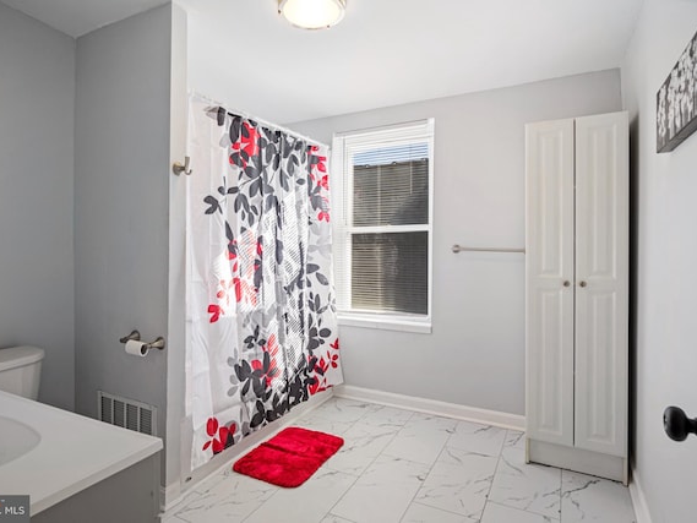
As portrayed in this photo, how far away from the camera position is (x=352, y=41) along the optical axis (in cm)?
219

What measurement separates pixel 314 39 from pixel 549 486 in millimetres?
2621

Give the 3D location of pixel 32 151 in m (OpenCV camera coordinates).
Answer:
(-1.54, -0.54, 1.97)

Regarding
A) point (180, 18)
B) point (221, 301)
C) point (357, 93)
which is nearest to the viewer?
point (180, 18)

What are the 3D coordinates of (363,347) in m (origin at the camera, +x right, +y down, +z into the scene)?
(0.12, 0.69, 3.34)

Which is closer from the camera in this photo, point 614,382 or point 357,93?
point 614,382

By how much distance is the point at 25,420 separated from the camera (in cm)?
106

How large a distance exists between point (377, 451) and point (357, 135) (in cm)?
231

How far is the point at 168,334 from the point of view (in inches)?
74.1

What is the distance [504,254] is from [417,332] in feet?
2.75

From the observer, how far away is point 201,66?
2509mm

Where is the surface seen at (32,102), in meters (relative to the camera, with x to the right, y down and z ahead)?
(-1.54, -0.77, 1.97)

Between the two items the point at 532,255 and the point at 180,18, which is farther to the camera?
the point at 532,255

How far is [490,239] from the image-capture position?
9.39 ft

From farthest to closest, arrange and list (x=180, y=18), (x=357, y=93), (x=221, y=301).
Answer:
(x=357, y=93) → (x=221, y=301) → (x=180, y=18)

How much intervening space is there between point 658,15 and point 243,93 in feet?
7.68

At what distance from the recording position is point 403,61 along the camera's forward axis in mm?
2442

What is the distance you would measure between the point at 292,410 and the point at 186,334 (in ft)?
3.97

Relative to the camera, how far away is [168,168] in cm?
187

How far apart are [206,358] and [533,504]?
1.77 metres

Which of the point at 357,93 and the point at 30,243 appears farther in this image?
the point at 357,93

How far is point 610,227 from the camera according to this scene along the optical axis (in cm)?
217

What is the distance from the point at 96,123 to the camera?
82.0 inches
